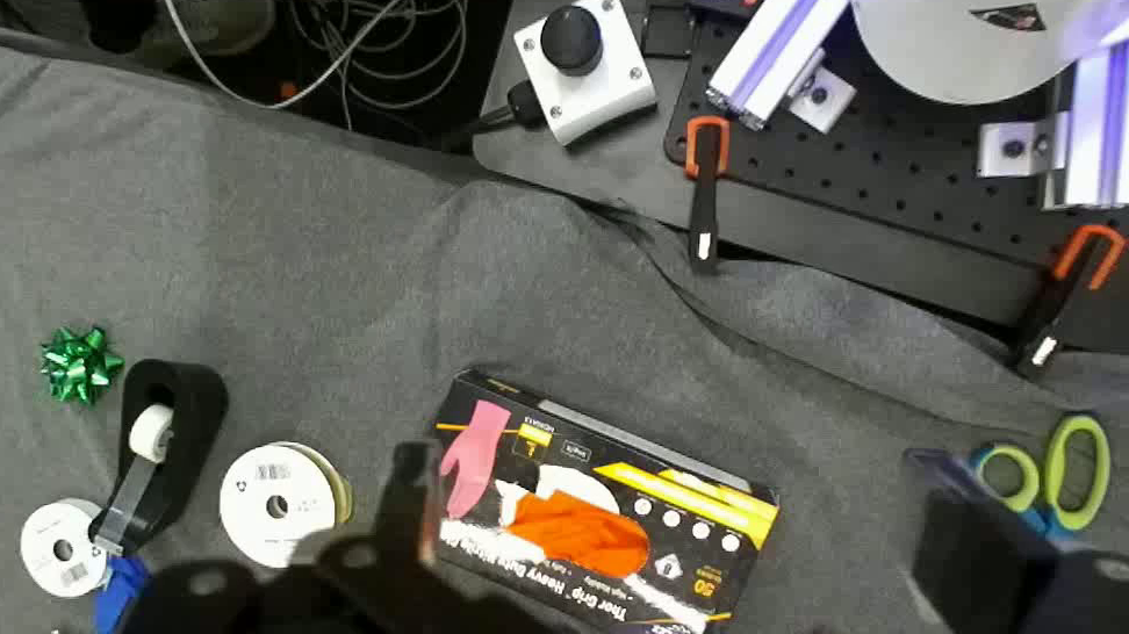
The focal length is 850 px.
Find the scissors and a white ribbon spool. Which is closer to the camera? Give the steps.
Scissors: pixel (1070, 520), depth ≈ 57.0 cm
White ribbon spool: pixel (64, 561), depth ≈ 74.2 cm
Depths: 57.0 < 74.2
Closer to the camera: scissors
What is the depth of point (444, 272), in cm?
66.6
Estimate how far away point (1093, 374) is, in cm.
55.9
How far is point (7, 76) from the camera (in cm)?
73.4
